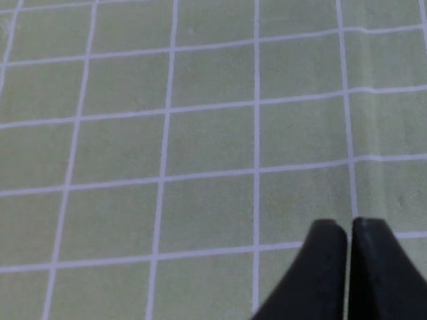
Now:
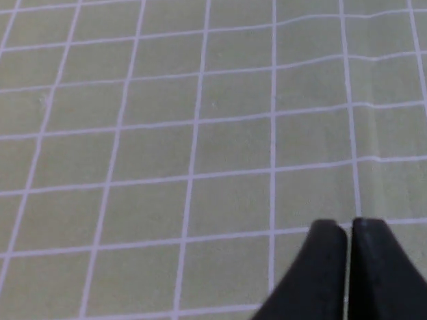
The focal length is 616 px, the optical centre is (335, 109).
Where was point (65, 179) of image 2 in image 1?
[31, 113]
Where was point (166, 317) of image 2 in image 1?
[145, 261]
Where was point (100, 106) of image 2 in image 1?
[66, 32]
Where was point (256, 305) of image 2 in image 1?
[240, 248]
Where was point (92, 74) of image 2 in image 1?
out of view
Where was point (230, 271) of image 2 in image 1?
[212, 212]
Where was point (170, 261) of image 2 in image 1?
[148, 202]
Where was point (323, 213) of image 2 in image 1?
[311, 149]
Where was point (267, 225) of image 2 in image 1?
[252, 163]
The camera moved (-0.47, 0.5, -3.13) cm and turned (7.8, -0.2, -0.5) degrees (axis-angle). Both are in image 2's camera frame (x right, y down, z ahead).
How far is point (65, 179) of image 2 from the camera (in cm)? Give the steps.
Same point in image 1: (31, 113)
Lens distortion: small
Without the rotation = (31, 113) rotated by (-7.8, 0.2, 0.5) degrees = (30, 195)
Parallax in x = 30 − 65 = -35 px
Pixels from centre = 30 − 335 = -305 px
Depth = (focal length × move right − pixels from centre × move ahead) ÷ parallax = (616 × (-0.47) − (-305) × (-3.13)) ÷ (-35) = (-289.52 − 954.65) ÷ (-35) = -1244.17 ÷ (-35) = 35.5 cm
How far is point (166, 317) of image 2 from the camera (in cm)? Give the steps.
Same point in image 1: (145, 261)
Lens distortion: small
Without the rotation = (145, 261) rotated by (-7.8, 0.2, 0.5) degrees = (137, 352)
Parallax in y = 352 − 317 = 35 px
Pixels from centre = 352 − 109 = 243 px
Depth = (focal length × move down − pixels from centre × move ahead) ÷ parallax = (616 × 0.5 − 243 × (-3.13)) ÷ 35 = (308 − (-760.59)) ÷ 35 = 1068.59 ÷ 35 = 30.5 cm
